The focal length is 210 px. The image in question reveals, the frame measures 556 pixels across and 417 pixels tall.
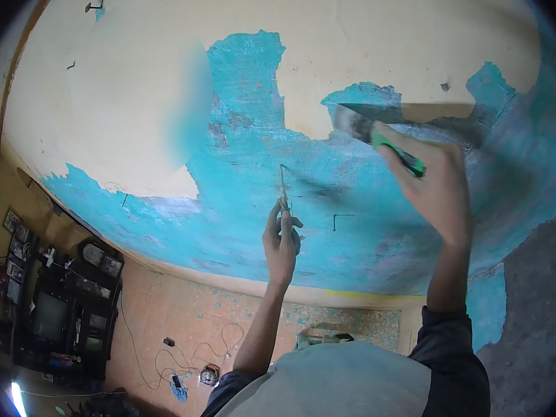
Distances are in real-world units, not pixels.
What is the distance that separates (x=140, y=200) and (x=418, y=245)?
1.007 m

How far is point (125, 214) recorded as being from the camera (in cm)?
85.3

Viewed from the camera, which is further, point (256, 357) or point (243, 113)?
point (256, 357)

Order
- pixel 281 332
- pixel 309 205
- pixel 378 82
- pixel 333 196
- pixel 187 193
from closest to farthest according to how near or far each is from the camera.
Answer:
pixel 378 82
pixel 333 196
pixel 309 205
pixel 187 193
pixel 281 332

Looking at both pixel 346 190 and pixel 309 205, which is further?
pixel 309 205

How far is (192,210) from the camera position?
679mm

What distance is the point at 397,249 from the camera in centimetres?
64.4

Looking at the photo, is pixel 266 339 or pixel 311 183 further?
pixel 311 183

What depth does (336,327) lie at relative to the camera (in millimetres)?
1829

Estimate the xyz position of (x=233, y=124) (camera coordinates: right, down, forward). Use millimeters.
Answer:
(-78, -147, 349)

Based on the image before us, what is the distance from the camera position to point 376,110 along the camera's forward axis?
272 mm

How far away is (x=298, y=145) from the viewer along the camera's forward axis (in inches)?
14.44

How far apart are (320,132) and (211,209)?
43.0cm

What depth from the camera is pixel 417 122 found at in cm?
26.3

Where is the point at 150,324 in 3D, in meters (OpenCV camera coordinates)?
(-1.495, 1.335, 1.894)

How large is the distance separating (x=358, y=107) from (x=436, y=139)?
5.90 inches

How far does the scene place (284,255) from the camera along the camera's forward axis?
1.208 feet

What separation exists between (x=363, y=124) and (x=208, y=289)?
92.24 inches

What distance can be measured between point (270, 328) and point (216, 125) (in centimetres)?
39.7

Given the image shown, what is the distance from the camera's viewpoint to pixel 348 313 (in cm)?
187.1

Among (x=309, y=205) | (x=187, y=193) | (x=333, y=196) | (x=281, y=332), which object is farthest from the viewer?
(x=281, y=332)

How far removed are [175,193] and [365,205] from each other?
530 millimetres

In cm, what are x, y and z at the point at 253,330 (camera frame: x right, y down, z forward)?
(-4.9, 23.9, 36.9)
